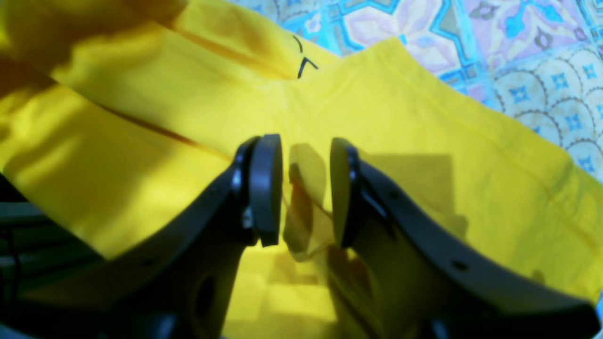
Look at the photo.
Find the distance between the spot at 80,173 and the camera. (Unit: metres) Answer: Relative to the camera, the spot at 80,173 sits at a depth of 0.187 metres.
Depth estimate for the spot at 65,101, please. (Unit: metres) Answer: The z-distance from the camera to the spot at 65,101 is 0.188 metres.
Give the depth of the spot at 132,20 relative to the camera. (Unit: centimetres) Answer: The z-distance from the camera to the spot at 132,20 is 17.4 centimetres.
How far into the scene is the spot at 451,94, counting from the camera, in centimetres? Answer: From the viewpoint of this photo, the spot at 451,94 is 16.8 centimetres away.
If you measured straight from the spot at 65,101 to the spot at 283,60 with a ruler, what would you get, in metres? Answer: A string stretched from the spot at 65,101 to the spot at 283,60 would measure 0.164 metres.
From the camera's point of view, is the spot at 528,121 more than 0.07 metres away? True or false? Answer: True.
